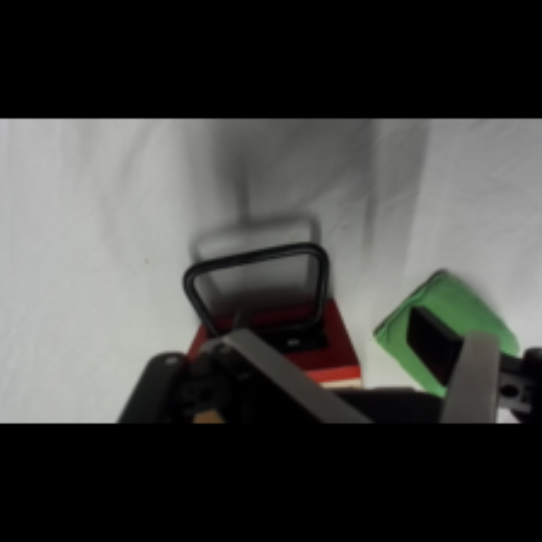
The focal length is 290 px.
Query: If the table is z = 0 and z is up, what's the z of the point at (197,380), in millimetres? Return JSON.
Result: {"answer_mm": 146}
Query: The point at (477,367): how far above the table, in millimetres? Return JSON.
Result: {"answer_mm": 154}
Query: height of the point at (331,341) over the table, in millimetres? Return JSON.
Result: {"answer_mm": 60}
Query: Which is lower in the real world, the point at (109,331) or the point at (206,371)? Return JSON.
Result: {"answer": "point at (109,331)"}
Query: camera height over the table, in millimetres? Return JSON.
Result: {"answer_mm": 220}
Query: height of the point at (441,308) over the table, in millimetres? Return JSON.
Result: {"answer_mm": 19}
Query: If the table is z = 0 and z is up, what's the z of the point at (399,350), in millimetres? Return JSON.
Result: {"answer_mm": 21}
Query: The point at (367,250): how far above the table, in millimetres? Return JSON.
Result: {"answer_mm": 0}
